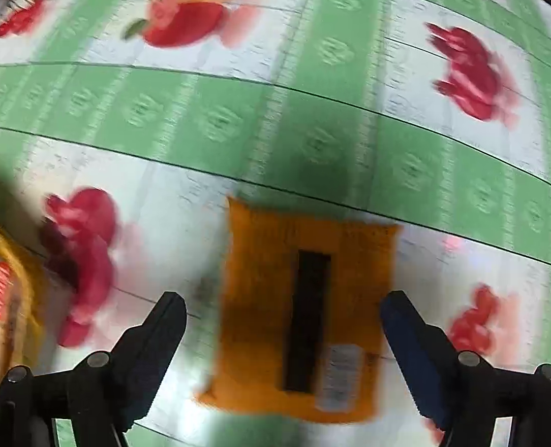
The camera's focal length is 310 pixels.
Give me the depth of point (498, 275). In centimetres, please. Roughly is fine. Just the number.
14
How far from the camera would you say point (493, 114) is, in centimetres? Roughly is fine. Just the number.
17
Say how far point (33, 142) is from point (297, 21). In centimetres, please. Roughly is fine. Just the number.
19
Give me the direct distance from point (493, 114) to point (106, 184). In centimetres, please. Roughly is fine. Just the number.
24
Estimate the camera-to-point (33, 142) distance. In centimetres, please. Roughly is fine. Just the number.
15
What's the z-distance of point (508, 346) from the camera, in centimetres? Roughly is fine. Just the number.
14
